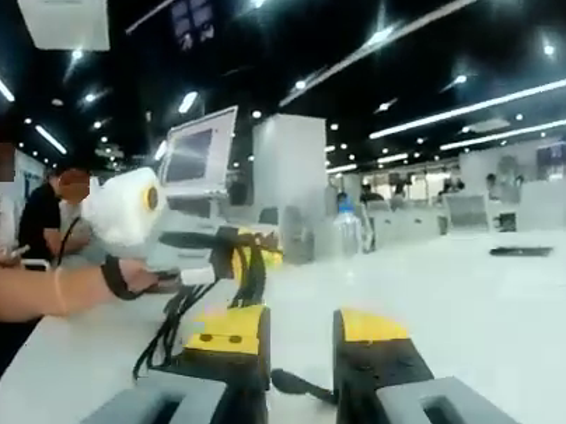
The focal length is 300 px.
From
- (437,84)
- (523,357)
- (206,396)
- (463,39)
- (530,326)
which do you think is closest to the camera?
(206,396)

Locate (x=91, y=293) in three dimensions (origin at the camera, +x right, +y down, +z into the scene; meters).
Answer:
(-0.223, 0.103, 0.285)

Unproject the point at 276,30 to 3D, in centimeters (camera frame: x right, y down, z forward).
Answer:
(-11.0, -206.0, 292.6)

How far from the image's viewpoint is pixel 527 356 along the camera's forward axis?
0.16 metres

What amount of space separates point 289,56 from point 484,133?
13.049 feet

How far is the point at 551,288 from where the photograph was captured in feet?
0.86

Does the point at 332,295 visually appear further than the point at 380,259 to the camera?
No

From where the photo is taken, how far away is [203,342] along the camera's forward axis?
0.08 metres

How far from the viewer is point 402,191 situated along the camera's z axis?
16.335ft

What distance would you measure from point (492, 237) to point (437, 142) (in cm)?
499.5

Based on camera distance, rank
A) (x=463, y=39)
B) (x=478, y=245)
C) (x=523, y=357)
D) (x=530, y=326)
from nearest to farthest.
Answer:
(x=523, y=357)
(x=530, y=326)
(x=478, y=245)
(x=463, y=39)

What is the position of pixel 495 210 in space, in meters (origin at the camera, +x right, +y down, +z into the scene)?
(1.743, 0.054, 2.010)

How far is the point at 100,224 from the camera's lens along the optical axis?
0.768 feet

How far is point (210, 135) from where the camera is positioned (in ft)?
2.79

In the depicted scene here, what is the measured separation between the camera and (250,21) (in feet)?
2.26

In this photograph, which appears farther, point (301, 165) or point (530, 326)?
point (301, 165)

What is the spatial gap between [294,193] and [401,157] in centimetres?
214.4

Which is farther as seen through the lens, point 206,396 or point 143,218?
point 143,218

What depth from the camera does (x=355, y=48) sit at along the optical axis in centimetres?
321.6

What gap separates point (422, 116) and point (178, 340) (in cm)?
529.0

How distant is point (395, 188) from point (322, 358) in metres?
5.21

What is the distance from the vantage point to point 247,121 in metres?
5.34

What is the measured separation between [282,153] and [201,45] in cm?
403.2
